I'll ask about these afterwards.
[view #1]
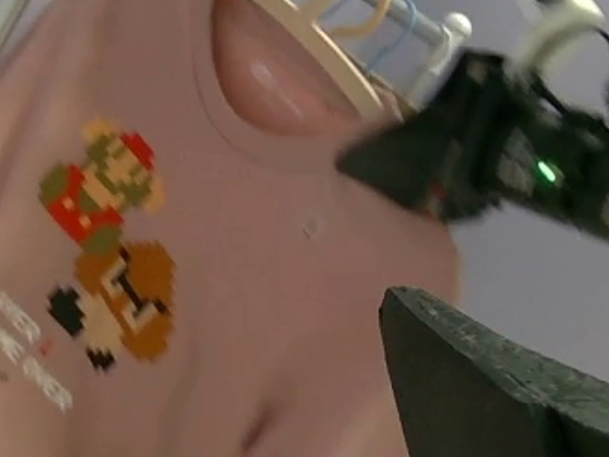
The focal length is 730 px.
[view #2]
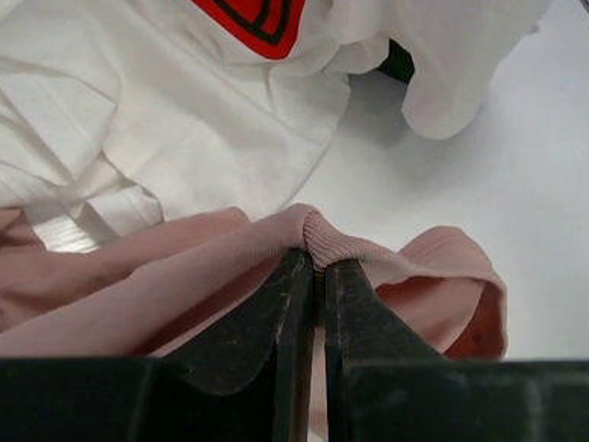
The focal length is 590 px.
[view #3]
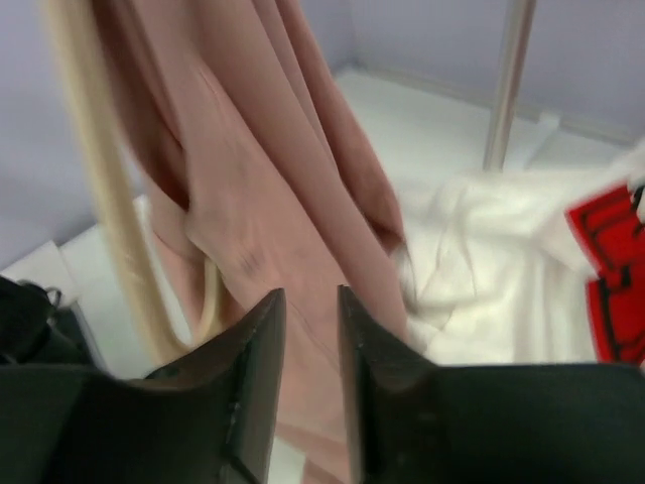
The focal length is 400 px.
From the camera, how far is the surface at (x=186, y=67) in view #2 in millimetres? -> 400 millimeters
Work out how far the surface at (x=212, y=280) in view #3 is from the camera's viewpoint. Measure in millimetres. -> 199 millimeters
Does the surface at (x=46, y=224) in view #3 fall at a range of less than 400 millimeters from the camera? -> nope
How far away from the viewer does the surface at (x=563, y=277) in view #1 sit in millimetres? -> 870 millimeters
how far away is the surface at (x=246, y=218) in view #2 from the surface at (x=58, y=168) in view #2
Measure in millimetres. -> 117 millimeters
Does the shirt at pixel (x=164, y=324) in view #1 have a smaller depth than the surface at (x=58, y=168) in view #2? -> nope
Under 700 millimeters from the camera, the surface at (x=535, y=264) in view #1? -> nope
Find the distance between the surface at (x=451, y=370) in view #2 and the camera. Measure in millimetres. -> 33 millimeters
